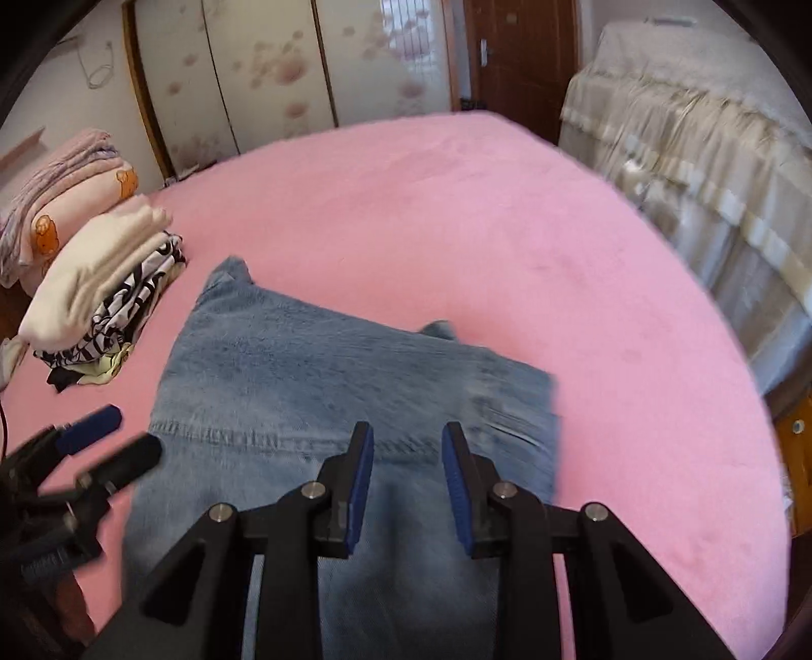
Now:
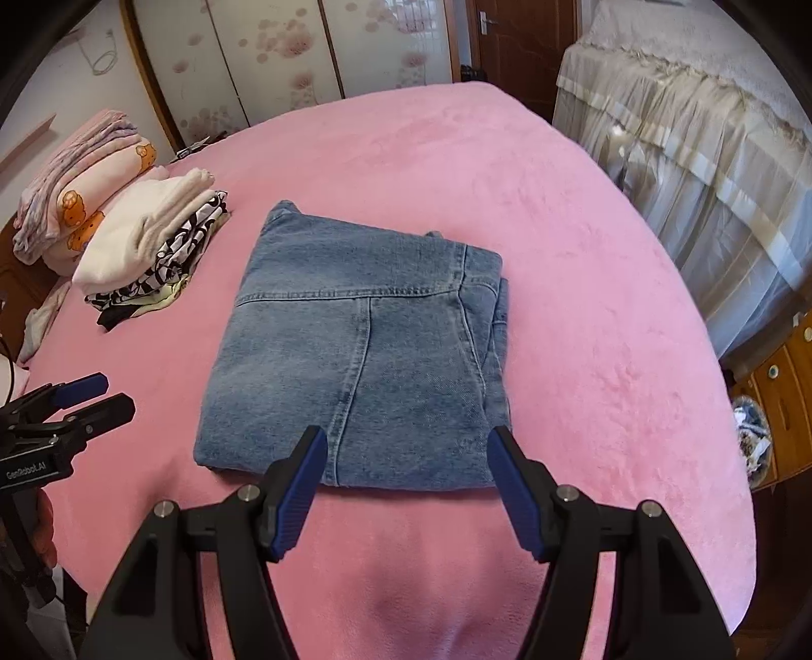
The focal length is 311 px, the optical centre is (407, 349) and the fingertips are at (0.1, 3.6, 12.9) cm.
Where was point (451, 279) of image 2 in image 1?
[473, 418]
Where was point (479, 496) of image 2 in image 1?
out of view
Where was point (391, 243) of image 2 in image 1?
[370, 352]
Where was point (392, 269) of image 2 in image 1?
[371, 400]
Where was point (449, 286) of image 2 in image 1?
[468, 437]
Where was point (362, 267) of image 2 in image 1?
[321, 393]
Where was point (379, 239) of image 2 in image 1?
[350, 343]
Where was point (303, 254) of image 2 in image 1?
[235, 358]
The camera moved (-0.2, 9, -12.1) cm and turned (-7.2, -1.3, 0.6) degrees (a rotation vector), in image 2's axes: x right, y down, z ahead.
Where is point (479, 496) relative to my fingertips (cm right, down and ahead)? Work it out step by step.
In image 1: out of view, so can't triangulate
Depth by eye ≈ 20.9 cm
Right of the camera ≈ 5.4 cm
Down from the camera ≈ 10.9 cm
From the fingertips = (right, down, depth) - fingertips = (5.4, 10.9, 20.9) - (0.1, 3.6, 12.9) = (5.3, 7.3, 8.0) cm
Between the fingers? no
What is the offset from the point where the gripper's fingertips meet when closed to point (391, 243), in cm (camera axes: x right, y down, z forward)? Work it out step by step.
In image 1: (370, 352)
Lens distortion: too large to triangulate
Depth by eye ≈ 31.7 cm
Right of the camera ≈ -1.7 cm
Down from the camera ≈ -11.4 cm
From the fingertips = (right, down, depth) - fingertips = (-1.7, -11.4, 31.7) - (0.1, 3.6, 12.9) = (-1.8, -15.0, 18.8) cm
Between the fingers? no
